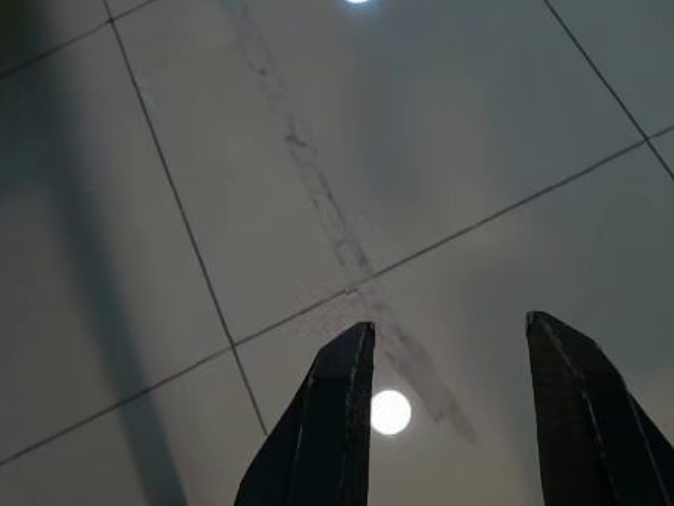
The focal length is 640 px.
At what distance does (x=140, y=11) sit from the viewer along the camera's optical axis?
1005mm

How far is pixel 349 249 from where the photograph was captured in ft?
2.631

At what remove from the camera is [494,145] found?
2.646ft

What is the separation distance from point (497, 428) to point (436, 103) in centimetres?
42.3

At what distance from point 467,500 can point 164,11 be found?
0.808 meters

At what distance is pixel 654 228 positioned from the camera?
0.722 metres

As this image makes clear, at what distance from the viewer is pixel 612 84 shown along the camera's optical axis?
799mm

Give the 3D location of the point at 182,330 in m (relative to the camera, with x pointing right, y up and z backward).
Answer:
(-0.190, -0.098, -0.822)

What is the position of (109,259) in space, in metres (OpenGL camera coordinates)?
(-0.297, -0.009, -0.880)

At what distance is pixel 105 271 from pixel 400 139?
42.5cm

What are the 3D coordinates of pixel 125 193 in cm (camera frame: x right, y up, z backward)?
(-28.5, 8.0, -90.5)

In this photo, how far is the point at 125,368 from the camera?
826 millimetres

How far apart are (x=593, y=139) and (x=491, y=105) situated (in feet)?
0.454

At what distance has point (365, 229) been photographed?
80.6 centimetres

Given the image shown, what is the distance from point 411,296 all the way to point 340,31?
0.402 m

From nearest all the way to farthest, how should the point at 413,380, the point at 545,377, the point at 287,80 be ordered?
1. the point at 545,377
2. the point at 413,380
3. the point at 287,80

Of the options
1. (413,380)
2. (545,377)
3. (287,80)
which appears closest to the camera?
(545,377)

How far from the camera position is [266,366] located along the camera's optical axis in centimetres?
77.8

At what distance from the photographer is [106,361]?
2.742 feet

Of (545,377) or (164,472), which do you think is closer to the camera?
(545,377)

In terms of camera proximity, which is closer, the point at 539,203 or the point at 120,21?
the point at 539,203

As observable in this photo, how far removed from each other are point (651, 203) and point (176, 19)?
719 mm
